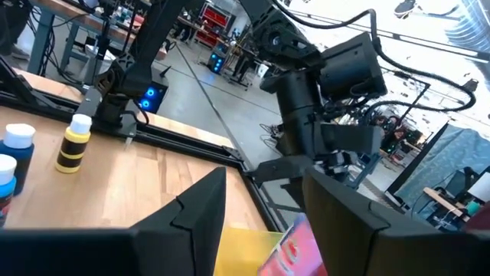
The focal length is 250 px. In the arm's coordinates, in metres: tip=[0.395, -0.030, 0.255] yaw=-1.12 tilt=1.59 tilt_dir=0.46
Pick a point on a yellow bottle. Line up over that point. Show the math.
Yellow bottle: at (77, 133)
Going straight down, the gripper lands: below the image
Offset right in the image ≈ -0.210 m
Offset up in the image ≈ 0.268 m
Image right, in the arm's axes = (cos(yaw), sin(yaw)) = (cos(-1.12), sin(-1.12)) = (0.436, -0.900)
Image up, in the arm's axes = (-sin(yaw), cos(yaw)) = (0.900, 0.436)
Move = offset right · image right + offset up · image up = -0.210 · (0.436, -0.900) + 0.268 · (0.900, 0.436) = (0.150, 0.306) m
New position = tip + move = (0.395, -0.030) + (0.150, 0.306) = (0.545, 0.276) m
Distance to move = √(0.150² + 0.306²) = 0.341 m
Lined up already (within 0.02 m)? 0.341 ≥ 0.02, so no
